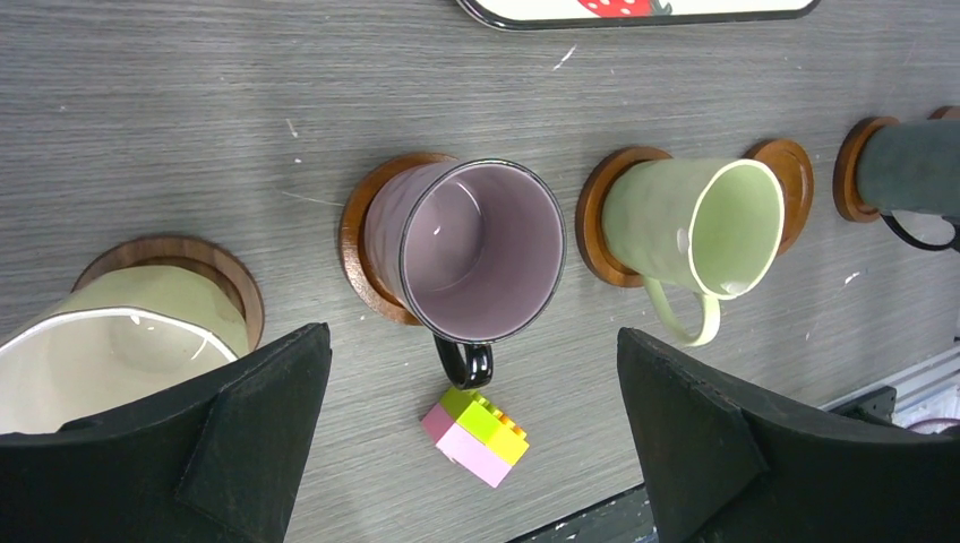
how far ahead along the gripper direction is the coaster at pixel 181,251
A rough figure will do.
about 9 cm
The pink cup at pixel 464,242: nearer than 10 cm to the end effector's fingertips? Yes or no?
no
Camera view: the coaster at pixel 181,251 left or right of the gripper?
left
